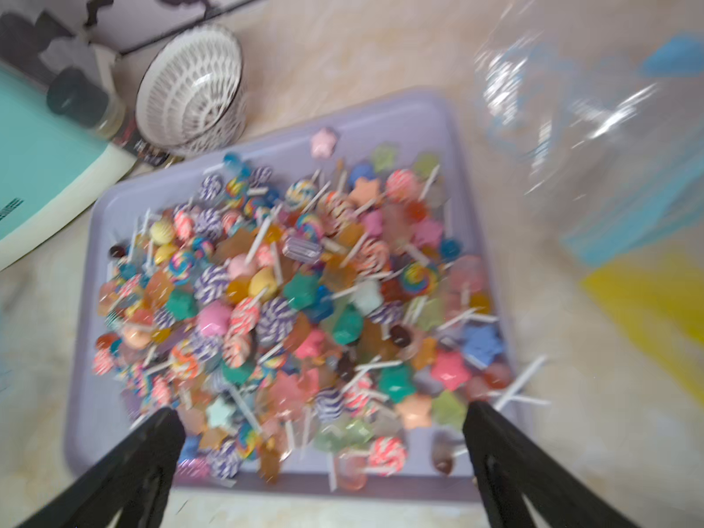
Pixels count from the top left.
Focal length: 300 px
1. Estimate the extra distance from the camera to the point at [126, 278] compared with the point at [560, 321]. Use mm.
78
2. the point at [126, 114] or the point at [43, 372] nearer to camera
point at [126, 114]
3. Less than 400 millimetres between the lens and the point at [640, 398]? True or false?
True.
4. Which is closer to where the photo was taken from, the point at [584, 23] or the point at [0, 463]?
point at [584, 23]
